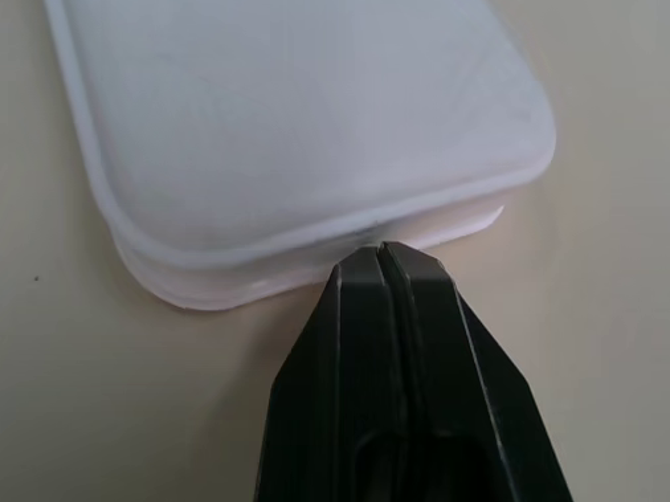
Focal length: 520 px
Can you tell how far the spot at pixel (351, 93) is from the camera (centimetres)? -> 9.7 cm
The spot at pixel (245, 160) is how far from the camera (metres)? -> 0.088 m
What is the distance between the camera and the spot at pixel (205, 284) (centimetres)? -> 8.7 cm
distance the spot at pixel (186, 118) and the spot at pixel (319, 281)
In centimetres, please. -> 3.8 cm
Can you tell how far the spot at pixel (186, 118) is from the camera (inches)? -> 3.5 in
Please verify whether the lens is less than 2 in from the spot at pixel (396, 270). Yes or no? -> no
